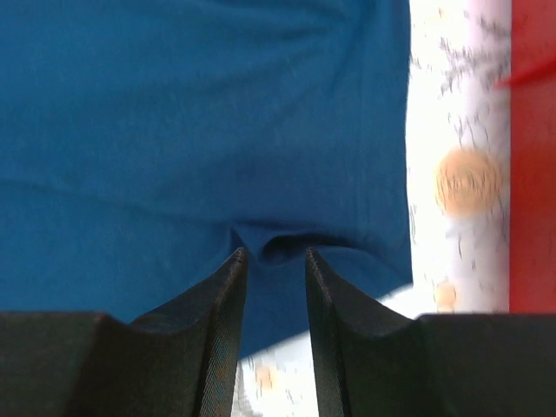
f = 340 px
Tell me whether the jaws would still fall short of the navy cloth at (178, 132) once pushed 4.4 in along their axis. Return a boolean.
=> False
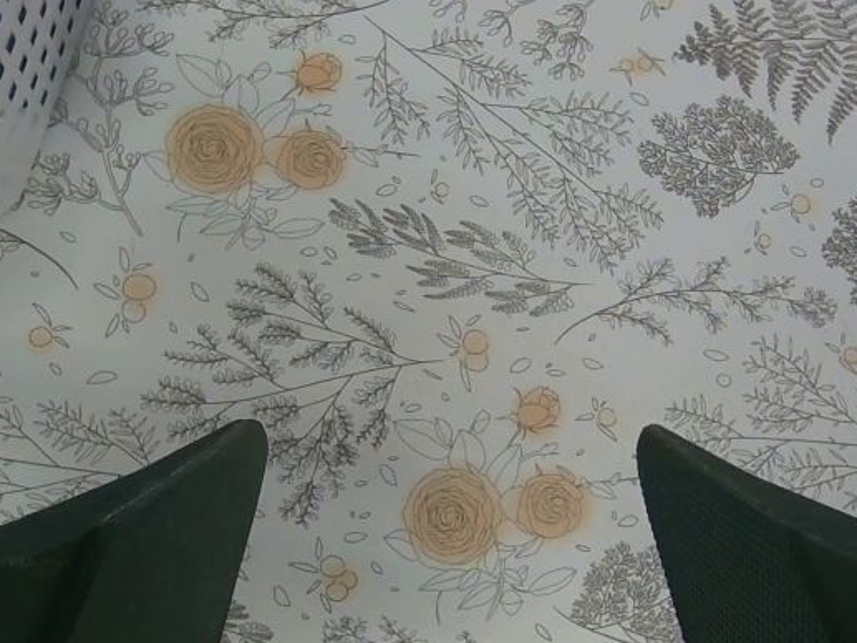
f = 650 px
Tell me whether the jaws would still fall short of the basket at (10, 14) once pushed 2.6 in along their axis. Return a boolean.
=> True
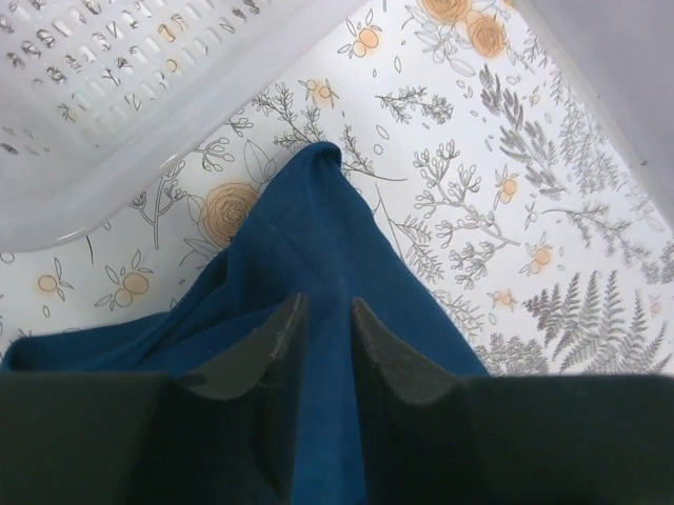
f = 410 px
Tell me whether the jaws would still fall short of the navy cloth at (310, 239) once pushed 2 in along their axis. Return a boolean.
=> True
